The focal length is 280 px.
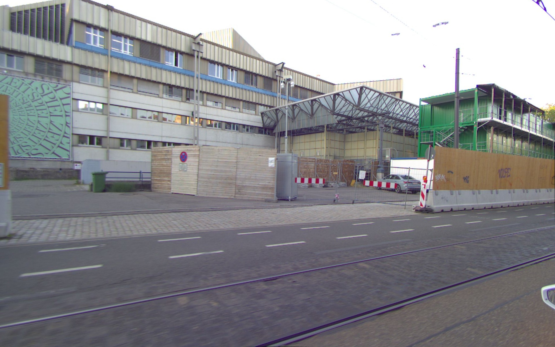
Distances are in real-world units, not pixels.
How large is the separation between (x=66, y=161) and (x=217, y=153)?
62.2 ft

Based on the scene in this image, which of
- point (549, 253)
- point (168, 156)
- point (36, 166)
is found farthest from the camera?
point (36, 166)

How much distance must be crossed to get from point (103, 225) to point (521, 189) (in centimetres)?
2312

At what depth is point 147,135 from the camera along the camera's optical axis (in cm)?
2928

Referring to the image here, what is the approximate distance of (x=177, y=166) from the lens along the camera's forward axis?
49.5 feet

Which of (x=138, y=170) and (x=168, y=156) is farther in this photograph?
(x=138, y=170)

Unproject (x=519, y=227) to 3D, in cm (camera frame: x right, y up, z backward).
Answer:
(747, -155, -887)

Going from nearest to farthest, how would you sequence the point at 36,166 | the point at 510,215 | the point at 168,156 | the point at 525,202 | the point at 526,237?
1. the point at 526,237
2. the point at 510,215
3. the point at 168,156
4. the point at 525,202
5. the point at 36,166

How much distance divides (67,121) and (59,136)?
1.47m

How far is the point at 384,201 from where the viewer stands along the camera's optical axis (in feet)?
53.7

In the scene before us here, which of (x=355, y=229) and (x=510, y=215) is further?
(x=510, y=215)

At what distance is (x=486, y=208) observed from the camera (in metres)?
15.2

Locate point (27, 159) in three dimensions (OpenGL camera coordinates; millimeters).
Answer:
(-20700, 1286, -23405)

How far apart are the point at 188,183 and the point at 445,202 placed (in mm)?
12966

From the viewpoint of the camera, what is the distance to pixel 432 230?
8.12 m

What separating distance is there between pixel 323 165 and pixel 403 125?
15.6m

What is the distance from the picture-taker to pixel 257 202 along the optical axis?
41.9 ft

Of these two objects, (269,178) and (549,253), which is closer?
(549,253)

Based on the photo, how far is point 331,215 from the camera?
10.8m

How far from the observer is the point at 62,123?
2470 cm

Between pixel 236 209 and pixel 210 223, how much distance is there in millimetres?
2748

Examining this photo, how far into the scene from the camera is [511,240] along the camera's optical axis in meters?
7.00

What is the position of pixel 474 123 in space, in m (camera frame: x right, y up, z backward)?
(16.47, 4.25, -24.01)
